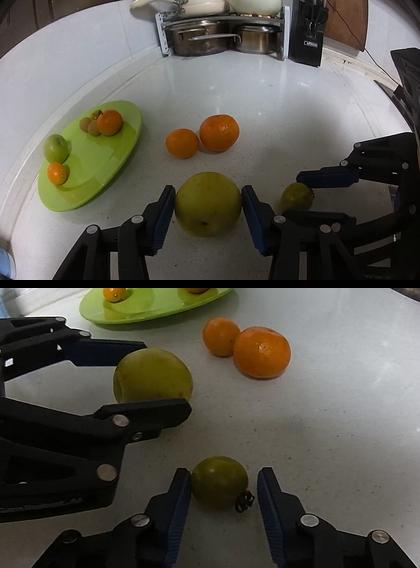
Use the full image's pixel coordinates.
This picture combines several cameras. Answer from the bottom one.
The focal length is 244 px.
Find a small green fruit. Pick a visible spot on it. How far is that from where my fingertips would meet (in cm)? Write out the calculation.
Where the fingertips would meet: pixel (225, 475), depth ~ 12.9 cm
Small green fruit: pixel (218, 483), depth ~ 10.8 cm
Ahead = object depth - fingertip depth = 10.8 - 12.9 = -2.1 cm
Right of the fingertips ~ -0.4 cm
Down from the fingertips ~ -0.2 cm
Distance = sqrt(ahead**2 + right**2 + down**2) = sqrt((-2.1)**2 + (-0.4)**2 + (-0.2)**2) = 2.1 cm
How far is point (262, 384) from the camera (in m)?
0.183
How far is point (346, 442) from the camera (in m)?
0.147
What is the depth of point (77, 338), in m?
0.125
